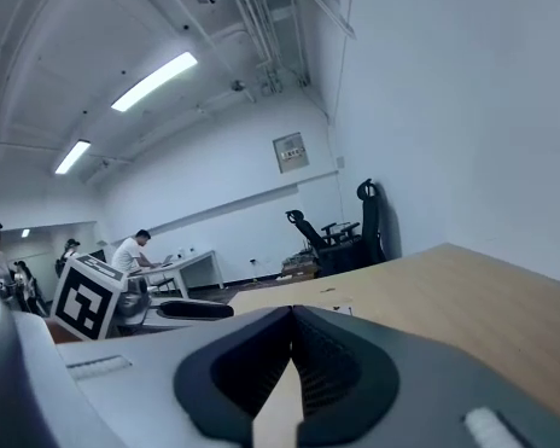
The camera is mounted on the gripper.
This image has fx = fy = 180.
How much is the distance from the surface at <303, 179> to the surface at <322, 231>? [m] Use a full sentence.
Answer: The Euclidean distance from the surface at <303, 179> to the surface at <322, 231> measures 0.81 meters.
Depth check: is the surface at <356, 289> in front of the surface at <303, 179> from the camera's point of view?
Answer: Yes
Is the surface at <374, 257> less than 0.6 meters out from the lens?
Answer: No
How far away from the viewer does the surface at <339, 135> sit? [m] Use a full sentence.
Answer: Measured from the camera, the surface at <339, 135> is 2.04 meters away.
